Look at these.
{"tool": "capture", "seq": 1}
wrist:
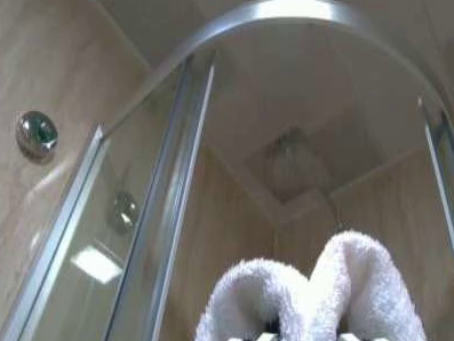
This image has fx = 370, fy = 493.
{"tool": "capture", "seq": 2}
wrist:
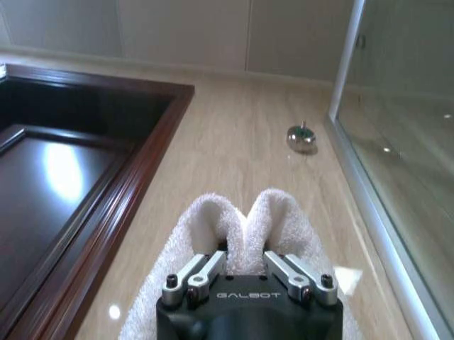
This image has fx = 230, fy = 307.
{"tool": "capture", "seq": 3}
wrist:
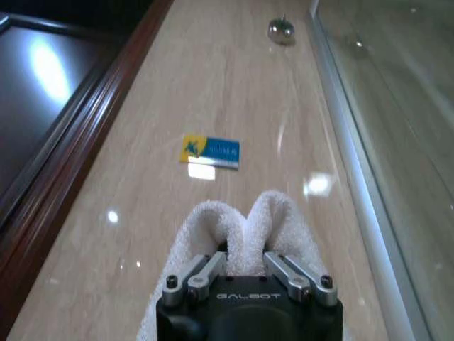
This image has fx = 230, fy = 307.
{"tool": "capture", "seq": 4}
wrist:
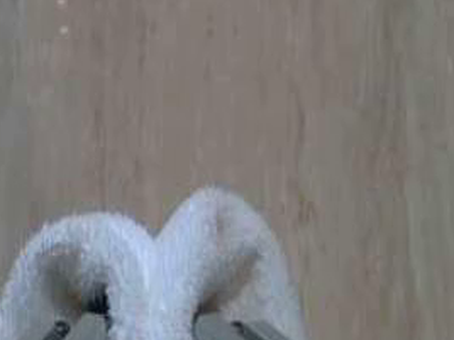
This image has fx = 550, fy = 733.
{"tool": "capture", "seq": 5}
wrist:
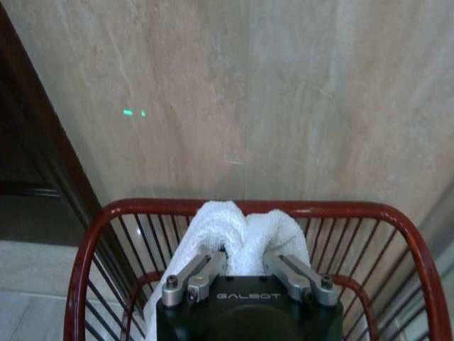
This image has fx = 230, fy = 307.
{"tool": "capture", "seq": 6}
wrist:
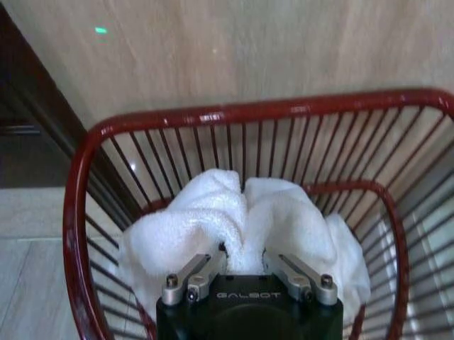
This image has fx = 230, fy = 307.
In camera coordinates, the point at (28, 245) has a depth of 79.2 centimeters.
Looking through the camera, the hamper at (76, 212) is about 22.1 centimeters away.
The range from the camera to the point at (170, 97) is 26.5 centimeters.
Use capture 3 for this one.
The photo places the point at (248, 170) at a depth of 48.0 centimeters.
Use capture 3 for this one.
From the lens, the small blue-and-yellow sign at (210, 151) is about 49.0 centimeters away.
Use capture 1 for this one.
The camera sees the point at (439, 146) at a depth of 79.5 centimeters.
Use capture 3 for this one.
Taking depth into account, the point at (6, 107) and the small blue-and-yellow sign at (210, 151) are 60.9 centimeters apart.
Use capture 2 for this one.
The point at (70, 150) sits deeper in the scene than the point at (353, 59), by 10.8 centimeters.
